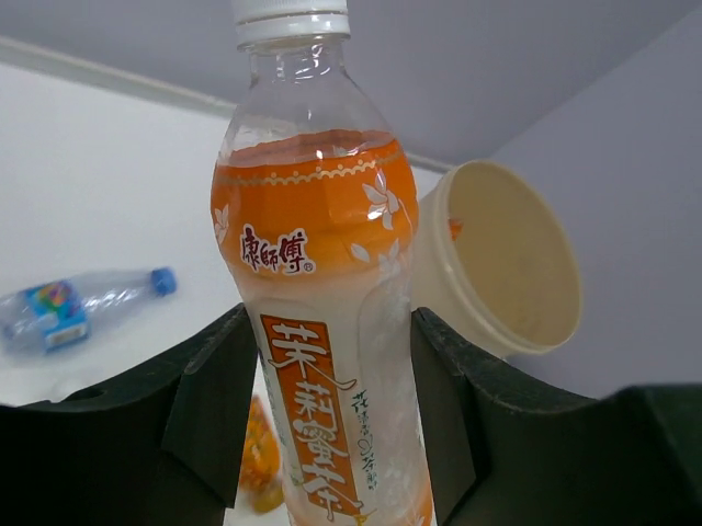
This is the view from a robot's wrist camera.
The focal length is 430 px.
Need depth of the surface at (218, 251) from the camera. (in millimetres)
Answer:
about 564mm
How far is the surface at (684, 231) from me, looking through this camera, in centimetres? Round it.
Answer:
about 60cm
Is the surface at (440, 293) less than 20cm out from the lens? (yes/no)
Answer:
no
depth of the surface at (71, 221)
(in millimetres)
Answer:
about 479mm
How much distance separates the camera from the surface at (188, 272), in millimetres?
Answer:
about 531mm
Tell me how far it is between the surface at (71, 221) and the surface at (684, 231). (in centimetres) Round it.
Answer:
about 79cm
